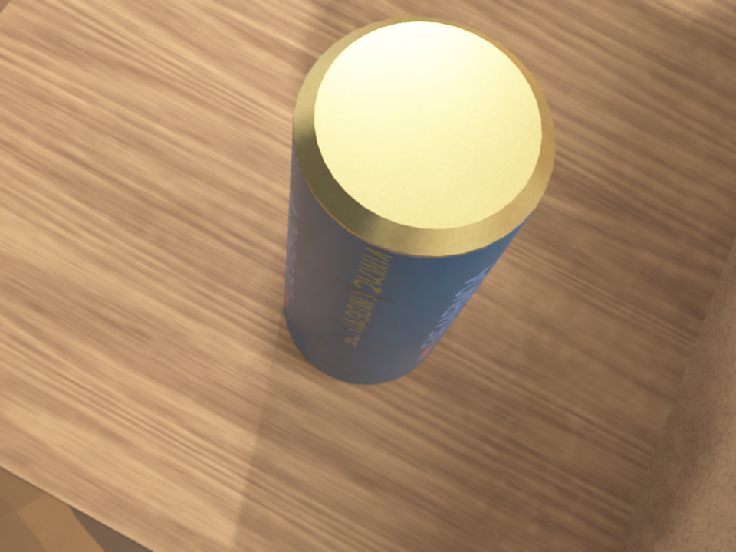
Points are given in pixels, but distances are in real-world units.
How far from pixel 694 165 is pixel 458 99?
185 mm

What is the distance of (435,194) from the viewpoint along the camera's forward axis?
0.174m

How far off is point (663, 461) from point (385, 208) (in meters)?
0.163

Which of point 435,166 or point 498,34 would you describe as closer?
point 435,166

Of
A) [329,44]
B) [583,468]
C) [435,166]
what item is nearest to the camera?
[435,166]

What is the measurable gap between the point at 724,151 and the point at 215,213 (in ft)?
0.616

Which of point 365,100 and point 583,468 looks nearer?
point 365,100

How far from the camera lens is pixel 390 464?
0.291m

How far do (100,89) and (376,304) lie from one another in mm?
165

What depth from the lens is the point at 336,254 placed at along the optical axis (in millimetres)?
191

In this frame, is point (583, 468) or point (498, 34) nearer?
point (583, 468)

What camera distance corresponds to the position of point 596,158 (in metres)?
0.332

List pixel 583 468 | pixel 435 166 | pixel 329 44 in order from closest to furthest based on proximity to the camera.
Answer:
pixel 435 166
pixel 583 468
pixel 329 44

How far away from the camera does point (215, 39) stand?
1.088 ft

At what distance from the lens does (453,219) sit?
0.173m

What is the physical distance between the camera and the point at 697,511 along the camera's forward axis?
24.5 cm

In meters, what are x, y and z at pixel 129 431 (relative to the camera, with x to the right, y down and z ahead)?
(-0.074, 0.049, 0.286)

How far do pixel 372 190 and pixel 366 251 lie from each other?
0.013 m

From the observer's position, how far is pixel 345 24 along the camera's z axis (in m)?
0.339

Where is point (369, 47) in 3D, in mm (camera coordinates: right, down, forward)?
(0, -46, 183)

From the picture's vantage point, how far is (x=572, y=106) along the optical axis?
0.338 m

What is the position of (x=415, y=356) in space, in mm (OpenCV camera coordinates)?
(14, 24, 269)

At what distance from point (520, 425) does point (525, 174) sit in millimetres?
141
